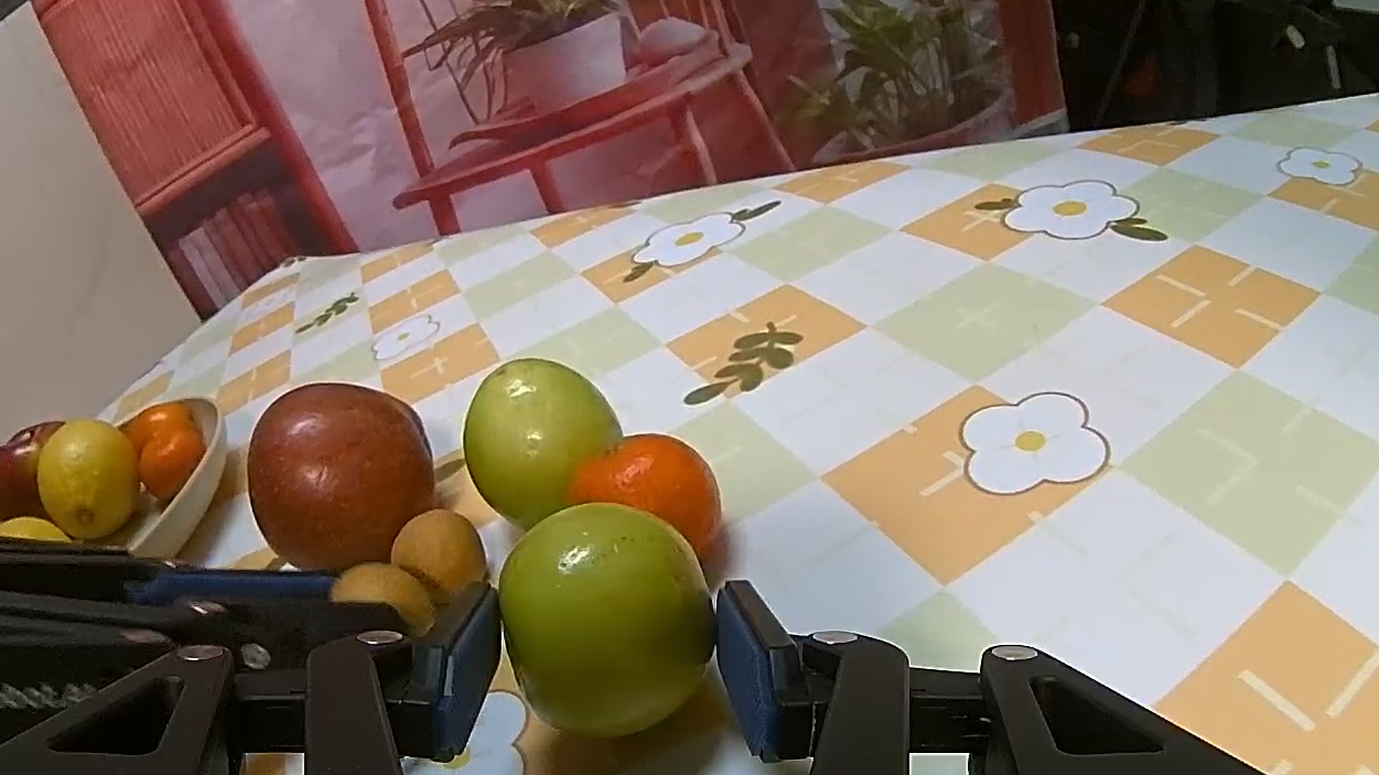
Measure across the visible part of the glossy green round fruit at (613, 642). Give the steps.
True size ≈ 4.2 cm
Edge pixels: (574, 506), (638, 730)
Apparent size = √((638 − 574)² + (730 − 506)²) = 233 px
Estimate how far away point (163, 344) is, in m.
1.16
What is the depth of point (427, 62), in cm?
83.5
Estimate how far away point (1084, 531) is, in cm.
16.1
